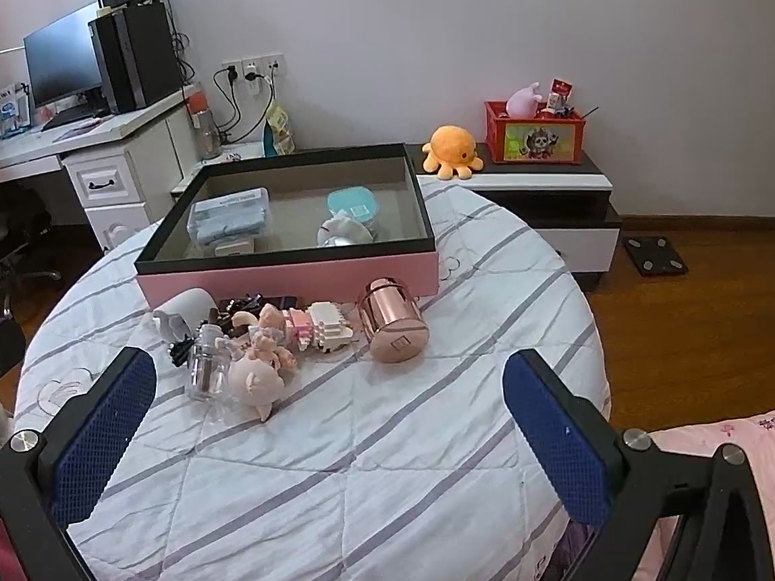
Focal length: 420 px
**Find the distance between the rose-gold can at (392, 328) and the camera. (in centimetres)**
Maybe 28.3 centimetres.

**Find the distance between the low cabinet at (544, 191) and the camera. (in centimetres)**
Maybe 113.4 centimetres.

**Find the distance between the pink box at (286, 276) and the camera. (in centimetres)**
Maybe 36.0 centimetres.

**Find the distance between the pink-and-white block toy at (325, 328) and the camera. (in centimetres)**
Maybe 31.8 centimetres.

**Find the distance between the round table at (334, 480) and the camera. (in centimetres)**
Maybe 22.4 centimetres.

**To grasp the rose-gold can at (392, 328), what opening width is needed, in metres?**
Roughly 0.041 metres.

